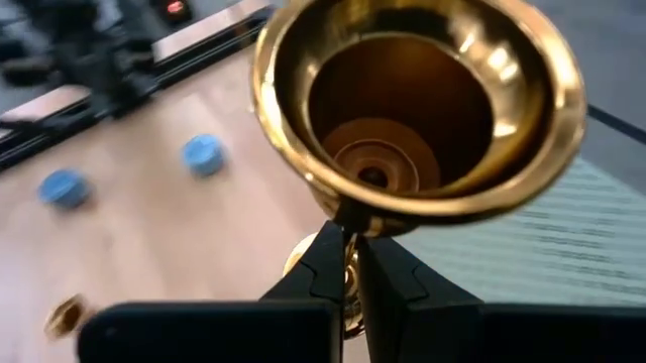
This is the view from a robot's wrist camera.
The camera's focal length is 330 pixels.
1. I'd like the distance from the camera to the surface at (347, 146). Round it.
approximately 11 cm
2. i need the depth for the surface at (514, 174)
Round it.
approximately 7 cm
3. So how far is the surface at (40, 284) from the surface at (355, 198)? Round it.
approximately 59 cm
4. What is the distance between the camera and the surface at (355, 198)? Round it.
approximately 6 cm
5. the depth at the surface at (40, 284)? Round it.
approximately 46 cm
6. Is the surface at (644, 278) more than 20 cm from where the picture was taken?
yes
